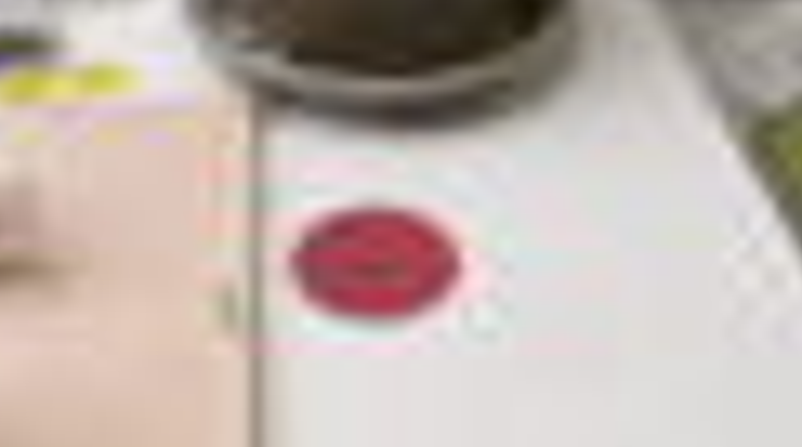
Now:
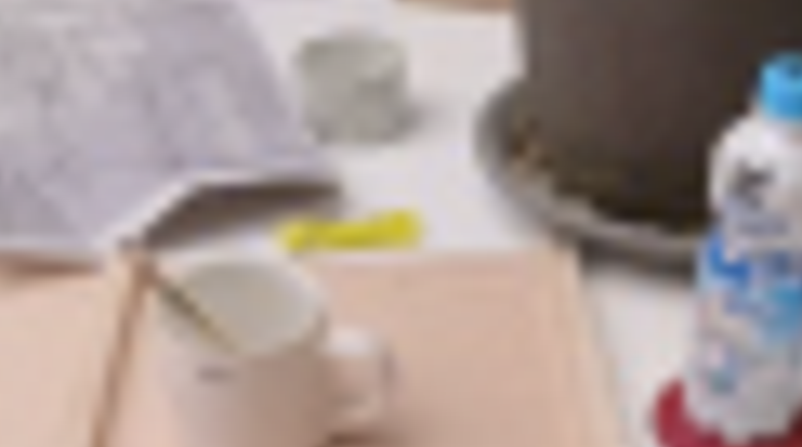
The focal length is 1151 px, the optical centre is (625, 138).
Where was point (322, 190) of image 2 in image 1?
[35, 43]
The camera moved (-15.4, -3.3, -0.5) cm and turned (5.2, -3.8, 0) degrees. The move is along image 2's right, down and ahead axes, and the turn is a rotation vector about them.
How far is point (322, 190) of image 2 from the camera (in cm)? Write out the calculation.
In image 1: (35, 43)
Lens distortion: too large to triangulate
Depth by eye ≈ 78.0 cm
